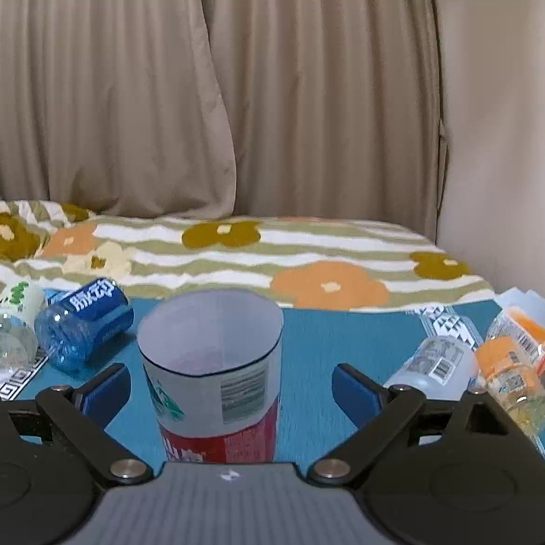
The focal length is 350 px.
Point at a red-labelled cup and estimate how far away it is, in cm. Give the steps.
Position in the image: (209, 347)
Edges: (146, 373), (279, 377)
Size in pixels = √((279 − 146)² + (377 − 373)²) = 133 px
Physical size ≈ 5.2 cm
Depth = focal length × physical size / size in pixels = 350 × 5.2 / 133 = 13.7 cm
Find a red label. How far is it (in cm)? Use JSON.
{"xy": [250, 445], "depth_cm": 13.8}
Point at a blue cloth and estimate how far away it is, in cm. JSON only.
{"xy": [320, 340], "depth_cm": 32.6}
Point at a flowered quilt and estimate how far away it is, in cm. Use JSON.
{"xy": [305, 263], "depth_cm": 90.4}
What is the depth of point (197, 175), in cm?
129.2
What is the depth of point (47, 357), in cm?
30.3
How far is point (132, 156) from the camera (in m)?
1.310
